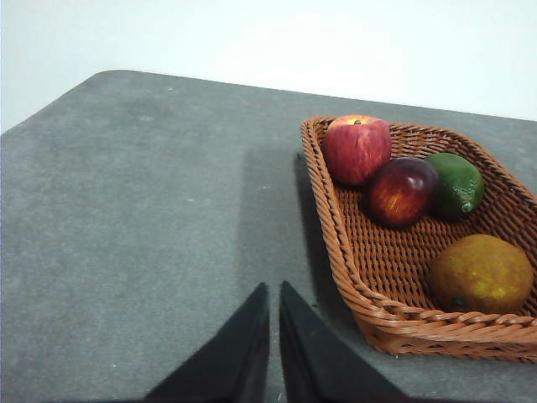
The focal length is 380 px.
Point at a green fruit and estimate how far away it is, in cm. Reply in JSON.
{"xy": [457, 185], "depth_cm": 35.0}
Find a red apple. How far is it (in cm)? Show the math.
Location: (357, 149)
Edge pixels: (356, 115), (356, 185)
Size in pixels = 185 - 115 = 70 px
Actual size ≈ 7.3 cm
Distance = focal length · actual size / size in pixels = 380 · 7.3 / 70 = 39.6 cm
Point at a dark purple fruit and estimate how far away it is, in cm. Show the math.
Location: (401, 190)
Edge pixels: (376, 220), (427, 162)
Size in pixels = √((427 - 376)² + (220 - 162)²) = 77 px
Actual size ≈ 7.0 cm
Distance = focal length · actual size / size in pixels = 380 · 7.0 / 77 = 34.5 cm
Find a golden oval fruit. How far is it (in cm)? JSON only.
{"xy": [479, 274], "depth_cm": 25.0}
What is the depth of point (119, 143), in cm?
46.2
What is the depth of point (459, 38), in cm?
67.7
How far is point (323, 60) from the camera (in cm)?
69.8
